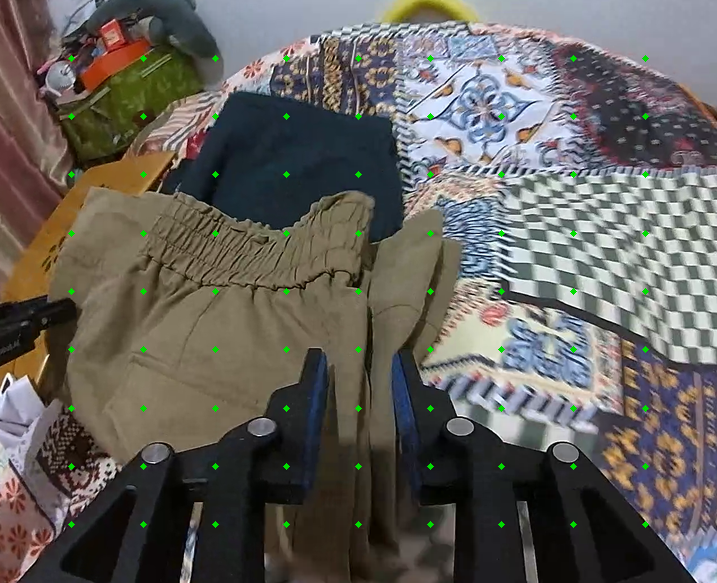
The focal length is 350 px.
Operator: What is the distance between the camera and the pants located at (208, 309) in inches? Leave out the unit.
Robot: 7.3
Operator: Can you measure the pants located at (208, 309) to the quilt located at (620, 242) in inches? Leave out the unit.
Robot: 11.7
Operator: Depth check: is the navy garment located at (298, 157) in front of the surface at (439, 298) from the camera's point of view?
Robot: no
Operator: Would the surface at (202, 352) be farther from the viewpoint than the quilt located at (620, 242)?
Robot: no
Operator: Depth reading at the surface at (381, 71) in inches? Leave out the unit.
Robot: 15.1
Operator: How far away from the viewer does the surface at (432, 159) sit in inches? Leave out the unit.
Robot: 13.7
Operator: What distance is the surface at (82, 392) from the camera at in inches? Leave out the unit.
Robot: 7.1
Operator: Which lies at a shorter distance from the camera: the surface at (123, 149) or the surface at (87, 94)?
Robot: surface at (87, 94)
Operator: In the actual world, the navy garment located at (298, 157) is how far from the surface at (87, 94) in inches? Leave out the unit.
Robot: 51.2
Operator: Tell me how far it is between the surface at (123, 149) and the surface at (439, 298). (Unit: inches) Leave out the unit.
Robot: 59.7
